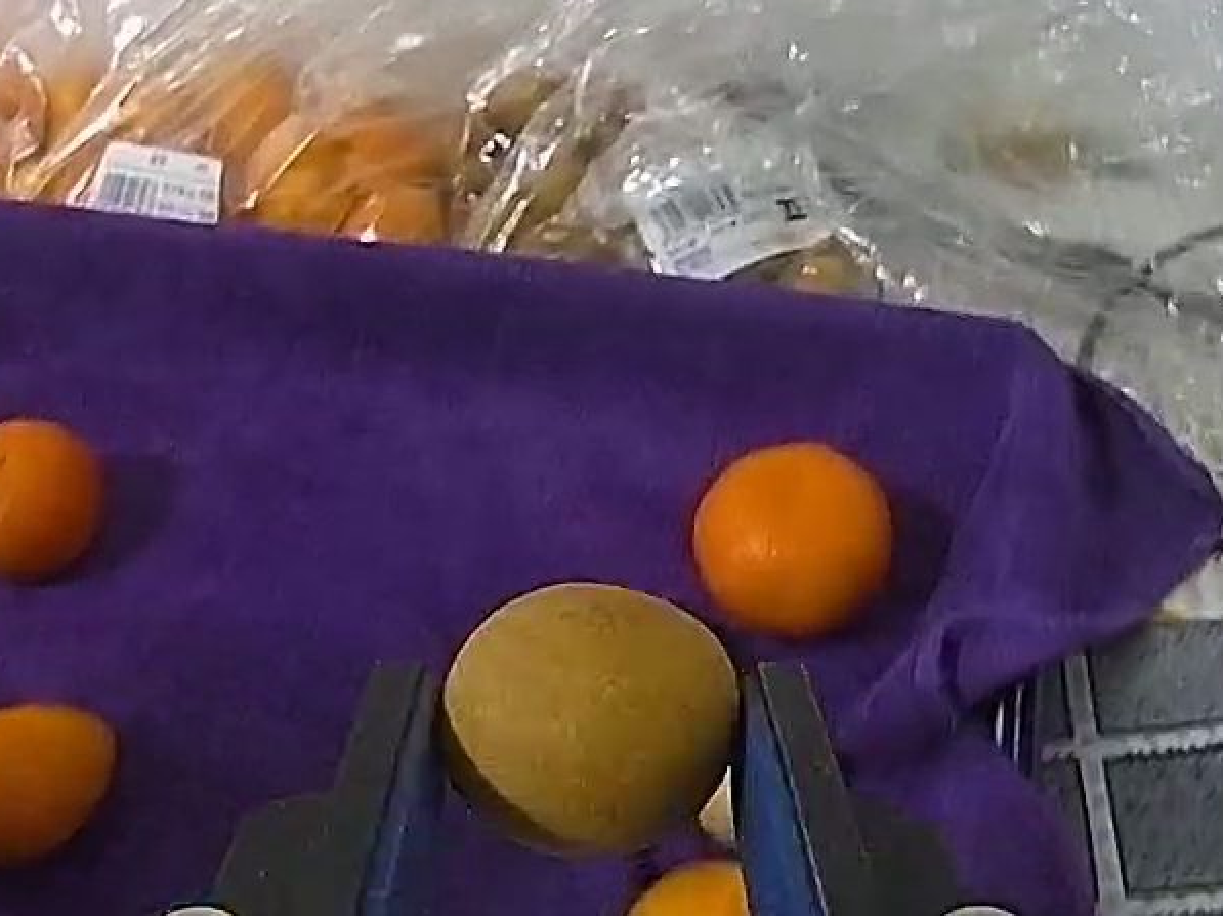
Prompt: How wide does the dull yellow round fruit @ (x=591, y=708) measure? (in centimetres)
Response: around 2.6 centimetres

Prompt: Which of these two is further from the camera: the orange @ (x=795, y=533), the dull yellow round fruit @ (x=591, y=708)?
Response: the orange

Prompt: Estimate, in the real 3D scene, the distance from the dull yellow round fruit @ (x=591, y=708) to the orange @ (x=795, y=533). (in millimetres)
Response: around 151 millimetres

